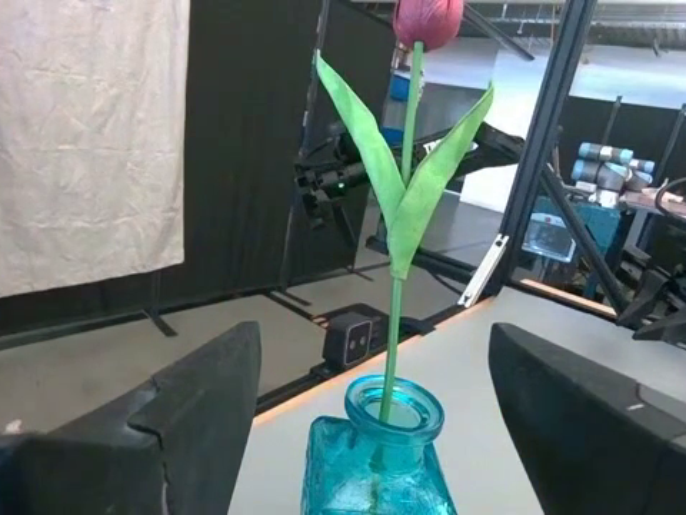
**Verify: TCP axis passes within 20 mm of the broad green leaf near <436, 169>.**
no

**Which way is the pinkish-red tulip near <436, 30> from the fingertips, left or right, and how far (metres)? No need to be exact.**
Estimate: 0.04 m to the right.

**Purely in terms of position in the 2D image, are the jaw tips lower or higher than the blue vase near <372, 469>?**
The jaw tips are higher in the 2D image.

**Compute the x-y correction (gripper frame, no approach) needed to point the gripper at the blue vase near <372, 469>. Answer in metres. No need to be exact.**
It's 0.01 m to the right and 0.10 m down.

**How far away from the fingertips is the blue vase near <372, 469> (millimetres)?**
That's about 122 mm.

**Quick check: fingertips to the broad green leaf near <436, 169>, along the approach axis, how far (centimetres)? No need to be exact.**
13 cm more.

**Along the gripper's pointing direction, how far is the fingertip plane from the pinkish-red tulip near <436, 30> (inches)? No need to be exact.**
Around 6 in forward.

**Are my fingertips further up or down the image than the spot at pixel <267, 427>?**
The fingertips are further up in the image.

